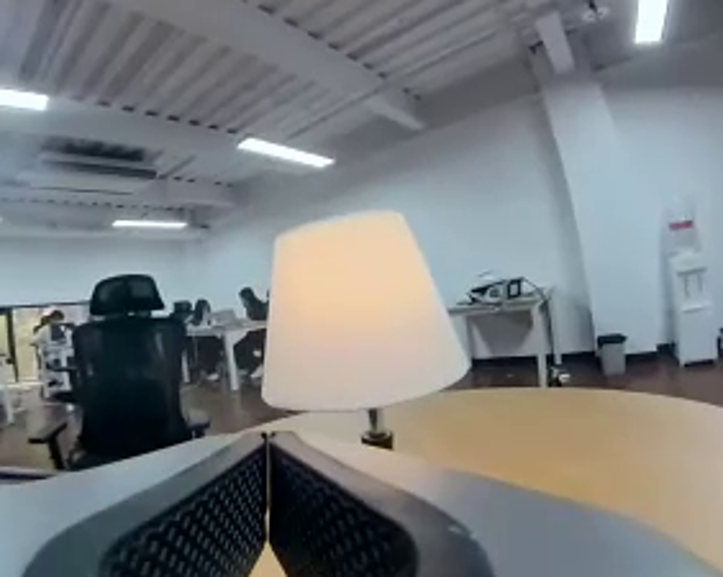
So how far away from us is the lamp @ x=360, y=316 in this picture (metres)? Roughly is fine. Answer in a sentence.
It's about 0.3 metres away.
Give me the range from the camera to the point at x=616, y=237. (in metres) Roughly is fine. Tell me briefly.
Roughly 3.3 metres from the viewpoint.
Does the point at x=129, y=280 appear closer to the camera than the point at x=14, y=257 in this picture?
Yes.
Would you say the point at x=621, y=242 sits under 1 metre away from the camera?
No.
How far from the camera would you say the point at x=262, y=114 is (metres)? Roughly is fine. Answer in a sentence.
I'd estimate 3.7 metres.
